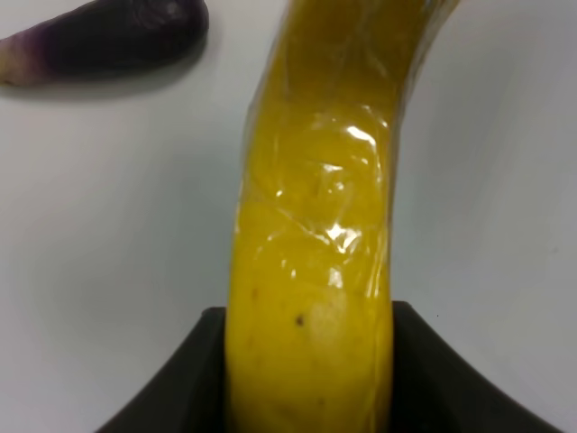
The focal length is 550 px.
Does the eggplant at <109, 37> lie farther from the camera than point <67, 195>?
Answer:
no
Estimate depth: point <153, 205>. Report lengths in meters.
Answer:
Depth: 0.341 m.
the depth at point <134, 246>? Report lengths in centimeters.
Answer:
34.6 cm.
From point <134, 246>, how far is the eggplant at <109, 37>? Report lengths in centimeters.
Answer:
They're about 12.5 cm apart.
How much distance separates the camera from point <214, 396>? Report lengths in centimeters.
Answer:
Its depth is about 9.3 cm.
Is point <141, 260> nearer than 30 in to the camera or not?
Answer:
yes
